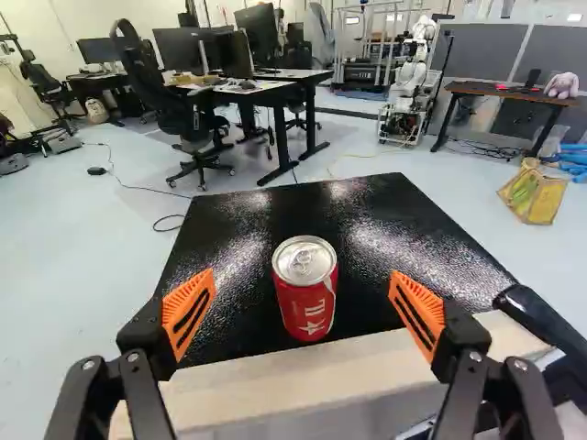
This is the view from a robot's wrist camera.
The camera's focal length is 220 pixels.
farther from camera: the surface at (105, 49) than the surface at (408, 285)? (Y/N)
Y.
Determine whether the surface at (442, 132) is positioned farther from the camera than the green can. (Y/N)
Not in this picture.
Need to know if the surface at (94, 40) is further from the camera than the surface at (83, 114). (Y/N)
N.
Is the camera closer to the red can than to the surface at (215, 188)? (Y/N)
Y.
